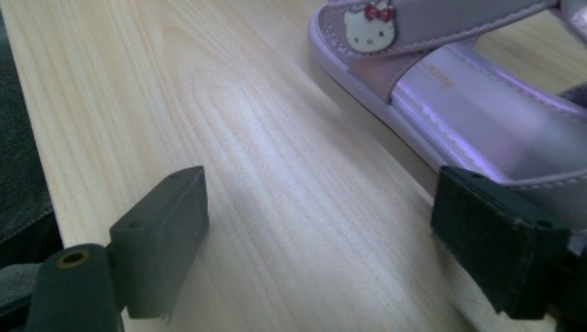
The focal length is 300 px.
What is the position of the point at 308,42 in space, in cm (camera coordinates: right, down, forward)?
(0.7, -6.1, 14.7)

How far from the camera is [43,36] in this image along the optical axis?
152 millimetres

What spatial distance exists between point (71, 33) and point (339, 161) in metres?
0.152

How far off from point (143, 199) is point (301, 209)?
52 mm

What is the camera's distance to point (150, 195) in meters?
0.074

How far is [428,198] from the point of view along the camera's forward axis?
0.107 m

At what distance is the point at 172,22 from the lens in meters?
0.157

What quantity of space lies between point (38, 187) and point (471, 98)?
31.4cm

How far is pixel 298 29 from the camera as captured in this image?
153 mm

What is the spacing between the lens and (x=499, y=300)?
0.063m

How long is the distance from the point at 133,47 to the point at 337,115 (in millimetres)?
106

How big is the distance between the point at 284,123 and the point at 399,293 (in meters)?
0.074

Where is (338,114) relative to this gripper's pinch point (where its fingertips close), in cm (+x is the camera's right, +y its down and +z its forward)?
(1.0, -2.8, 1.3)

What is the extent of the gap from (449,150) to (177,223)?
8.5 cm

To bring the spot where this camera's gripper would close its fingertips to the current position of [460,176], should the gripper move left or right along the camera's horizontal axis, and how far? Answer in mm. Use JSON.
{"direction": "right", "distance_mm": 34}

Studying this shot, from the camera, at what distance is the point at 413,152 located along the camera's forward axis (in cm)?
11.6

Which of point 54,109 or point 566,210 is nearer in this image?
point 566,210

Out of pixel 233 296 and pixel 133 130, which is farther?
pixel 133 130

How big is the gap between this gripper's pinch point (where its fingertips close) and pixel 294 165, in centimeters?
1.1

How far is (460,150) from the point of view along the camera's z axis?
103mm

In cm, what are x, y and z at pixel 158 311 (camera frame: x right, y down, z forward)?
(-3.0, 3.2, 6.6)

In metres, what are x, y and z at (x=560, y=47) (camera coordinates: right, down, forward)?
(0.129, -0.057, 0.144)

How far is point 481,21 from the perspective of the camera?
73mm

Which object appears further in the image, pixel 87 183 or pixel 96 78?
pixel 96 78

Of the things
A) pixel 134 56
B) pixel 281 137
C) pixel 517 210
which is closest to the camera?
pixel 517 210

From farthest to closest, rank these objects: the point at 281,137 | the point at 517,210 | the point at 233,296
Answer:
1. the point at 281,137
2. the point at 233,296
3. the point at 517,210

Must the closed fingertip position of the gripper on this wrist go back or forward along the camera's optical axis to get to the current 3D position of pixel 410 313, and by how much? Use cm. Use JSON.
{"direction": "back", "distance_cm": 2.3}
